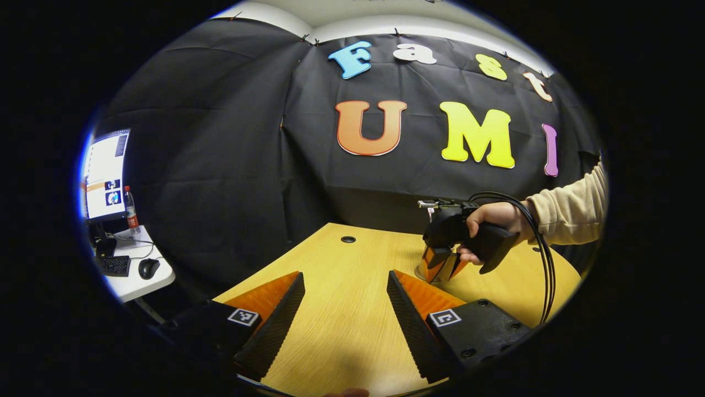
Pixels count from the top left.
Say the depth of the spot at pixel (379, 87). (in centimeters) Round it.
62 centimetres
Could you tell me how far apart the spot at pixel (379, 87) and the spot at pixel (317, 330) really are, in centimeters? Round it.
93 centimetres
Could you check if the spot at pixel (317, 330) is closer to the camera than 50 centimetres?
yes
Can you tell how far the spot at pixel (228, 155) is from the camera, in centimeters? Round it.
53 centimetres
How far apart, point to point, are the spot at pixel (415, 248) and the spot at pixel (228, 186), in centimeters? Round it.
71 centimetres
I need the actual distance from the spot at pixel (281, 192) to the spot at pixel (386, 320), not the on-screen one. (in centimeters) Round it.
68 centimetres
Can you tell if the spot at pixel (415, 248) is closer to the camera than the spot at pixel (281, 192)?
yes
